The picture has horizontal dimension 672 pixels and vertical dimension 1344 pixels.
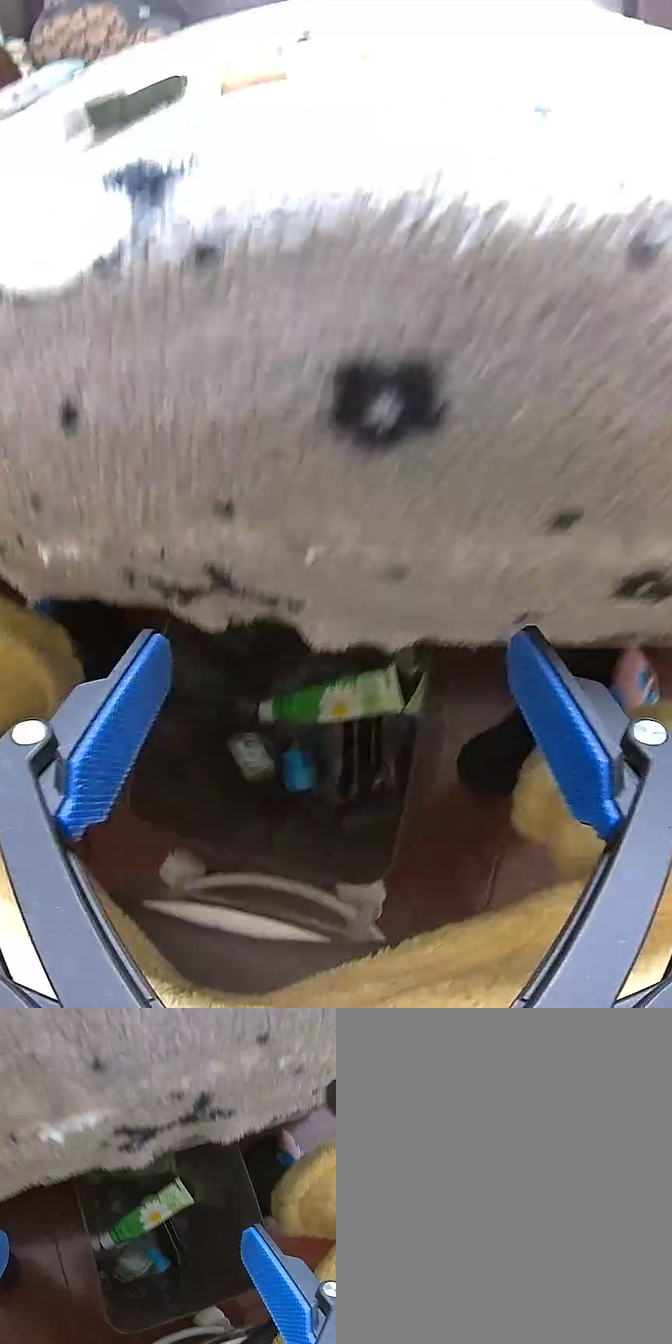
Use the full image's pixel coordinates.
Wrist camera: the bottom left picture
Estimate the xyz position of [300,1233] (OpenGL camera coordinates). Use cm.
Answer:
(21.6, -9.6, -43.9)

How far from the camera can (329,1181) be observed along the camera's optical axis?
14.22 inches

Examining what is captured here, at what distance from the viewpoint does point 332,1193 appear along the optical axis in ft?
1.16

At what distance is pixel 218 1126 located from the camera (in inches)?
9.43

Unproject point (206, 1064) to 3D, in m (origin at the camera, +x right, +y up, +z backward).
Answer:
(0.023, 0.062, -0.157)

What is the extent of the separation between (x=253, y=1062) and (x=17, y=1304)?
0.50m

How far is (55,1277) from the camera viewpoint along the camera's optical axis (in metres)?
0.46

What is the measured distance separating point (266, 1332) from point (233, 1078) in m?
0.30

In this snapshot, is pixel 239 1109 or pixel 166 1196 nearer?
pixel 239 1109

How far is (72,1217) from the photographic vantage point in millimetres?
489

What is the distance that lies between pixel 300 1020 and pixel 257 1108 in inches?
3.71

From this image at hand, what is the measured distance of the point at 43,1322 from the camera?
434 millimetres

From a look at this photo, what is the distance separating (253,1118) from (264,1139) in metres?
0.31

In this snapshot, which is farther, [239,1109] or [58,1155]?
[239,1109]

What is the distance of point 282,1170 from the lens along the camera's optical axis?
1.686 feet

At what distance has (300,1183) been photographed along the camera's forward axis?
15.60 inches

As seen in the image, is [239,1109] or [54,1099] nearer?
[54,1099]

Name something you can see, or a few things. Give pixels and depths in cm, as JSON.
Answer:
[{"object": "thick grey fleece blanket", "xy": [78, 1054], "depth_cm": 11.7}]
